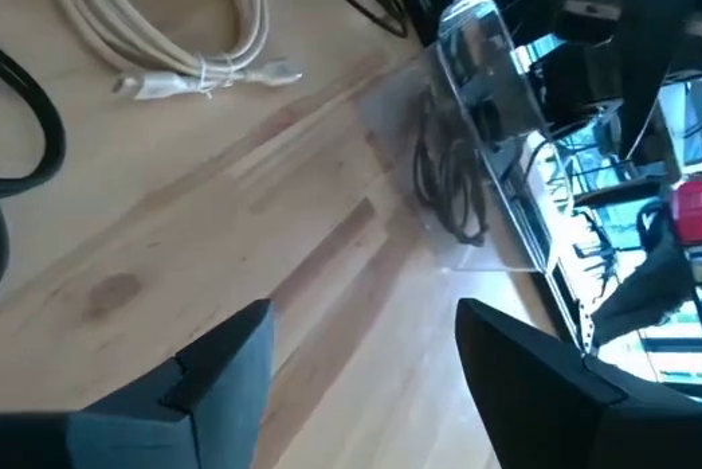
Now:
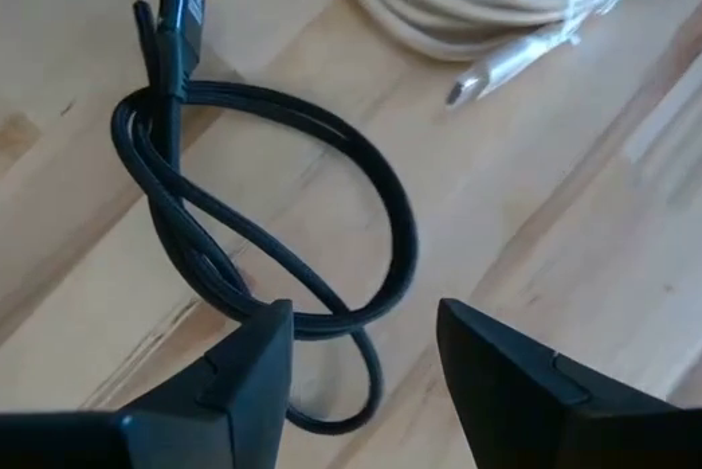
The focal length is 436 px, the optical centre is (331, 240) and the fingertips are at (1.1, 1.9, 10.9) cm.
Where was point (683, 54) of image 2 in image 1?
[272, 128]
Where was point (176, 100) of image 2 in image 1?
out of view
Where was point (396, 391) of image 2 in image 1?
[19, 290]
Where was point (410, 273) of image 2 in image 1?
[58, 162]
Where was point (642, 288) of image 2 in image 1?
[227, 255]
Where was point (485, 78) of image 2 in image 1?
[140, 83]
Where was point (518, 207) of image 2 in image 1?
[152, 181]
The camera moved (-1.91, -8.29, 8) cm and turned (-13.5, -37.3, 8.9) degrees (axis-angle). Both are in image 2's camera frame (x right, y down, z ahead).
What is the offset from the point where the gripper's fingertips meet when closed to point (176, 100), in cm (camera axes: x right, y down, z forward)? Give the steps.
Match in image 1: out of view, so can't triangulate
Depth ≈ 13.9 cm
Right of the camera = (x − centre x) × depth ÷ focal length = (176 − 331) × 13.9 ÷ 436 = -4.9 cm
Down from the camera = (y − centre y) × depth ÷ focal length = (100 − 240) × 13.9 ÷ 436 = -4.5 cm
Offset = (right, down, depth) − fingertips = (-4.9, -4.5, 13.9) − (1.1, 1.9, 10.9) = (-6.0, -6.4, 3.0) cm
Would closing now pinch that exact spot? no
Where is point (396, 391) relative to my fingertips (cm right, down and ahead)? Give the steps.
Match in image 1: (19, 290)
Lens distortion: small
With the camera's turn undone = (19, 290) rotated by (13.5, 37.3, -8.9) degrees = (346, 203)
Parallax in y = 203 − 391 = -188 px
Pixels from centre = 203 − 240 = -37 px
Depth = (focal length × move down − pixels from centre × move ahead) ÷ parallax = (436 × (-8.29) − (-37) × 8) ÷ (-188) = (-3614.44 − (-296)) ÷ (-188) = -3318.44 ÷ (-188) = 17.7 cm
Right of the camera = (x − centre x) × depth ÷ focal length = (396 − 331) × 17.7 ÷ 436 = 2.6 cm
Down from the camera = (y − centre y) × depth ÷ focal length = (391 − 240) × 17.7 ÷ 436 = 6.1 cm
Offset = (right, down, depth) − fingertips = (2.6, 6.1, 17.7) − (1.1, 1.9, 10.9) = (1.5, 4.2, 6.8) cm
Would closing now pinch that exact spot? no
